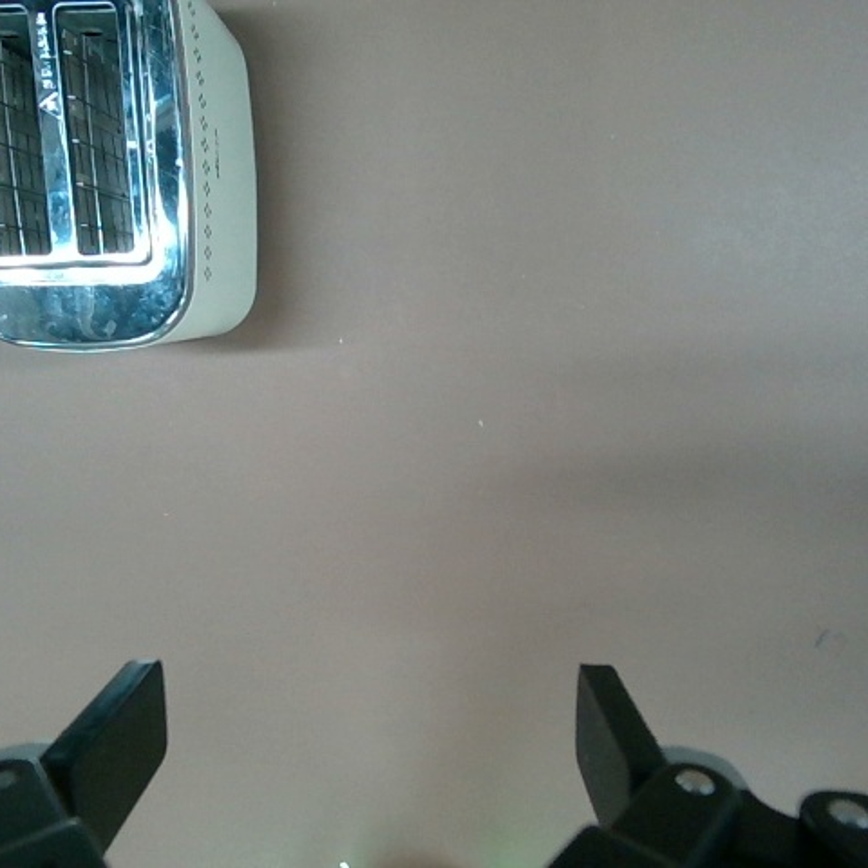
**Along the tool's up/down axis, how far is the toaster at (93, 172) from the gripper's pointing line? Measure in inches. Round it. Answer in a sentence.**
Moving 8 inches up aligns it.

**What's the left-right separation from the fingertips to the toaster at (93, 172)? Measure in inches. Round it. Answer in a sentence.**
That's 8 inches to the left.

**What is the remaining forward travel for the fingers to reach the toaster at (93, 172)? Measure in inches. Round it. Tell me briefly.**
Close to 12 inches.

